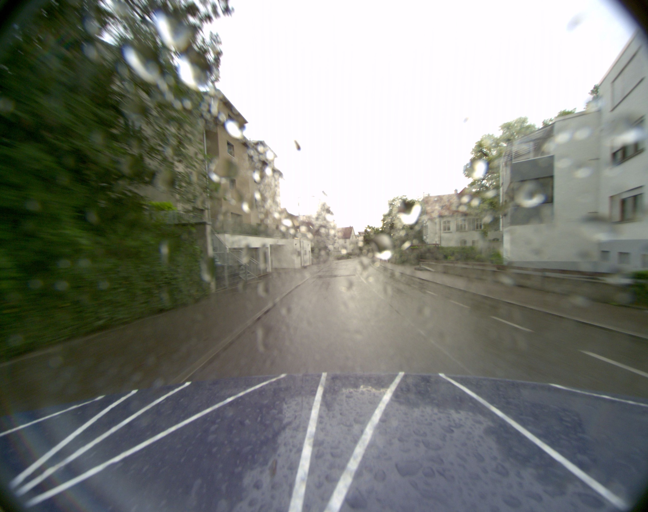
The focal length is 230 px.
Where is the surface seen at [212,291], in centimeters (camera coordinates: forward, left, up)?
(897, 443, -131)

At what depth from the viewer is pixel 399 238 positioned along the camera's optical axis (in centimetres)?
5374

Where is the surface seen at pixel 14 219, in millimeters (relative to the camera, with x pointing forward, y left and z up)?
(3453, 4718, 597)

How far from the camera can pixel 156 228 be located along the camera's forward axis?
27.3ft

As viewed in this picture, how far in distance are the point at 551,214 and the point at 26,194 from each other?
20.7 meters

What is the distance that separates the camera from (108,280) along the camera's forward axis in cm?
472

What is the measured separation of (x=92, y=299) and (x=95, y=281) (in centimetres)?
35

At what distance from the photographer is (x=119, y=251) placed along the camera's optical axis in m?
5.00

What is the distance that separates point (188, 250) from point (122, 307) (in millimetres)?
2876

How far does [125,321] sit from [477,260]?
30641 millimetres

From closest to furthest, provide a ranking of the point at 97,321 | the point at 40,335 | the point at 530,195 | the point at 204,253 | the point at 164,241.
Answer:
the point at 40,335
the point at 97,321
the point at 164,241
the point at 204,253
the point at 530,195

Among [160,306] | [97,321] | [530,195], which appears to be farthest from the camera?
[530,195]

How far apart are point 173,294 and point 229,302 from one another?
2026 millimetres

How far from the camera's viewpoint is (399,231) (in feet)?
178

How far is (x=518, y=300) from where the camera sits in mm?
7246

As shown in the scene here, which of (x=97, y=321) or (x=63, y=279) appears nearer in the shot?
(x=63, y=279)

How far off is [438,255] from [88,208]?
29.2 m

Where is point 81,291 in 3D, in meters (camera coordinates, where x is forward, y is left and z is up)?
(4.20, 4.50, -0.61)

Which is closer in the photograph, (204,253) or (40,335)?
(40,335)

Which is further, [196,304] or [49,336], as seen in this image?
[196,304]

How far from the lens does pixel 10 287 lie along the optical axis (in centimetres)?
331

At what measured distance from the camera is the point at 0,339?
312 cm

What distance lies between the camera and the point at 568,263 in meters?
13.3
